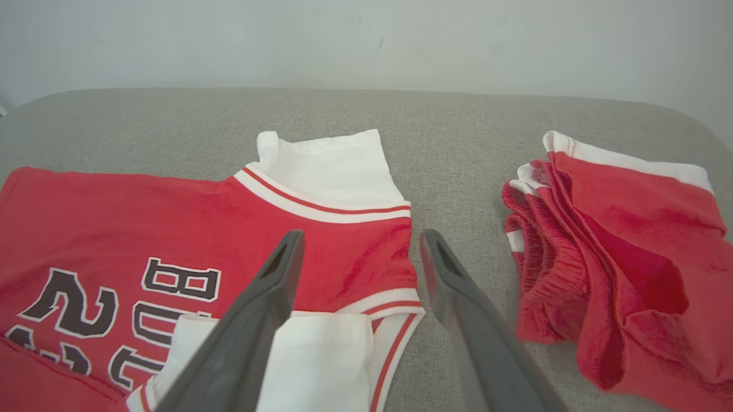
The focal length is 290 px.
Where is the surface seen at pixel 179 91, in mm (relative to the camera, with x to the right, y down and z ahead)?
(-266, -163, 412)

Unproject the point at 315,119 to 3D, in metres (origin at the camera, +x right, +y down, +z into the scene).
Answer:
(-0.058, -0.099, 0.332)

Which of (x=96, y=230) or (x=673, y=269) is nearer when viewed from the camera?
(x=673, y=269)

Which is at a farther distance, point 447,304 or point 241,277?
point 241,277

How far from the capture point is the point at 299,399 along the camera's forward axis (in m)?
0.162

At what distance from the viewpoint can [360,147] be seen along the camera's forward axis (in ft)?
0.943

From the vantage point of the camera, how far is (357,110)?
0.341 meters

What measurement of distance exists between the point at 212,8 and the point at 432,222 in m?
0.530

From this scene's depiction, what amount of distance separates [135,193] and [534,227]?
0.334 metres

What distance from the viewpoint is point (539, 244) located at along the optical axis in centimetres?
18.8

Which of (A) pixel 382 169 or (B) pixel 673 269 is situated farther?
(A) pixel 382 169

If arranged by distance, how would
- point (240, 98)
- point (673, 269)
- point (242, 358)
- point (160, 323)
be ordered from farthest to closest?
point (240, 98)
point (160, 323)
point (673, 269)
point (242, 358)

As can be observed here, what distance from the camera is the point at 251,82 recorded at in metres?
0.585

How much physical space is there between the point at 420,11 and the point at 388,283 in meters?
0.429

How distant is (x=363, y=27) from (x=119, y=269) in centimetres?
45.9

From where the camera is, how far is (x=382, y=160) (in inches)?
10.75

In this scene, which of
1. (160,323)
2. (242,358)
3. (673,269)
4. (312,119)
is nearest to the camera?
(242,358)

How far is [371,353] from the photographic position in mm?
174

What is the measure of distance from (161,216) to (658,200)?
1.230 ft

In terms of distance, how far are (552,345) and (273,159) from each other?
0.819 feet

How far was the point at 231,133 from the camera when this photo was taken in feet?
1.057

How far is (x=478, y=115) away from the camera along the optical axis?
328 mm

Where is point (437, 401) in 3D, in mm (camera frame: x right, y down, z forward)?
(41, 114, 167)
